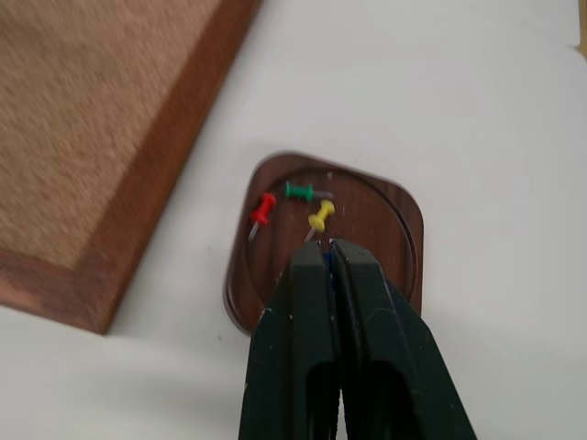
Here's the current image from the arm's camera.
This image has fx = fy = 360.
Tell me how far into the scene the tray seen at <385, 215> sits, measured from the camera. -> roughly 17.7 cm
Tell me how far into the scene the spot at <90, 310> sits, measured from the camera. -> roughly 12.5 cm
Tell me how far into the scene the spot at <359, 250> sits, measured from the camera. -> roughly 8.5 cm
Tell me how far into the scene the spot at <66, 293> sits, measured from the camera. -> roughly 12.6 cm
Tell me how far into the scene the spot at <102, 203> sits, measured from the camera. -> roughly 14.2 cm
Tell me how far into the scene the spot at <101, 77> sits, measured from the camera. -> roughly 16.0 cm
